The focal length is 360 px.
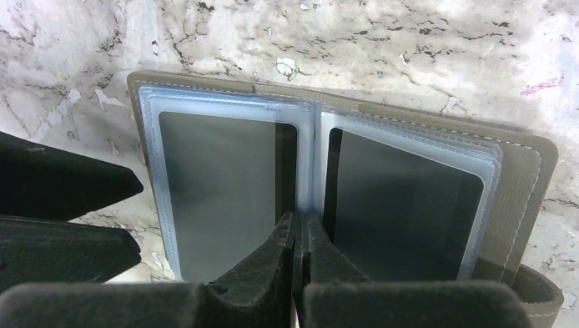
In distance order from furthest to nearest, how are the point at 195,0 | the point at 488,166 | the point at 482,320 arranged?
1. the point at 195,0
2. the point at 488,166
3. the point at 482,320

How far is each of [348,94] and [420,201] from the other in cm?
4.5

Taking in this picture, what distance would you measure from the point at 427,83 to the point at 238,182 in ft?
0.27

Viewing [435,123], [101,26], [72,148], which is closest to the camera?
[435,123]

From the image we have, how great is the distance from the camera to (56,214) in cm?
15.5

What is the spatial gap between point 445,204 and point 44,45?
19.6cm

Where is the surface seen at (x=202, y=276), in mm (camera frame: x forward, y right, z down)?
(174, -41, 54)

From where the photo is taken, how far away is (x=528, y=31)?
3.84 inches

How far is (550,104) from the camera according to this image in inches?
3.98

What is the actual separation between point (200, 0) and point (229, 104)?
1.62 inches

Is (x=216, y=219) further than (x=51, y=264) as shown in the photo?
Yes

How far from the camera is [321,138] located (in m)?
0.13

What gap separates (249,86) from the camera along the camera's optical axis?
143 mm

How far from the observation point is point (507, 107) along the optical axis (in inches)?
4.19

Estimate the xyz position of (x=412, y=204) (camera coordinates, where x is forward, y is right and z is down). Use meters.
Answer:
(0.113, 0.040, 0.013)

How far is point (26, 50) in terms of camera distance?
0.19 m

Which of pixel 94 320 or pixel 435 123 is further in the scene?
pixel 435 123

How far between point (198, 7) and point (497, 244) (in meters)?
0.13

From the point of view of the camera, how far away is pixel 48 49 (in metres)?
0.19

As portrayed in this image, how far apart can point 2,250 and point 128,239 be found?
3.3 centimetres

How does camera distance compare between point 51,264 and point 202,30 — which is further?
point 202,30

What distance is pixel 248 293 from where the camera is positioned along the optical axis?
7.1 centimetres

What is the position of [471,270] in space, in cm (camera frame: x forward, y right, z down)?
(10.4, 5.5, 3.2)
